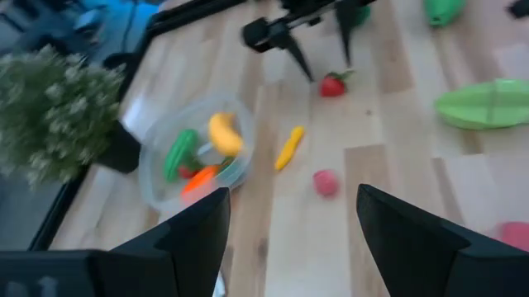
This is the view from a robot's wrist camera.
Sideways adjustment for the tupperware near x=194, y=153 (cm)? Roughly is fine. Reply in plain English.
Measured sideways from the fingers, the position of the tupperware near x=194, y=153 is 12 centimetres to the left.
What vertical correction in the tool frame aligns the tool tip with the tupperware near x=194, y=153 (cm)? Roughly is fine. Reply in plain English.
The up/down offset of the tupperware near x=194, y=153 from the tool axis, in the gripper's own frame, is 9 centimetres down.
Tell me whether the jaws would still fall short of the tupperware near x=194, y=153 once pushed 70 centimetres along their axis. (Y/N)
N
